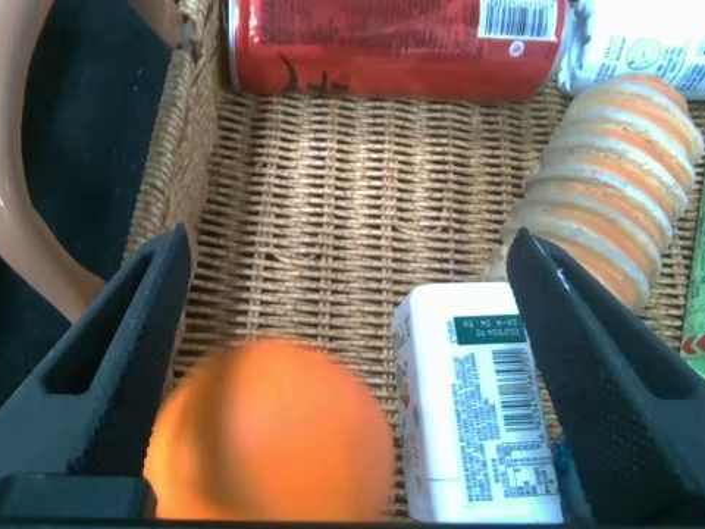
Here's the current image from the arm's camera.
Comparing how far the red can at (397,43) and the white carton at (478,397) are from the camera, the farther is the red can.
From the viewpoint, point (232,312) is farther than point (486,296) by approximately 3.3cm.
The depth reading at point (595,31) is 23.3cm.
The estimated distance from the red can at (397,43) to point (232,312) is 13.5cm.
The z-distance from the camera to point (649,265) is 19.8cm.
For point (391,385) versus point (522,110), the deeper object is point (522,110).
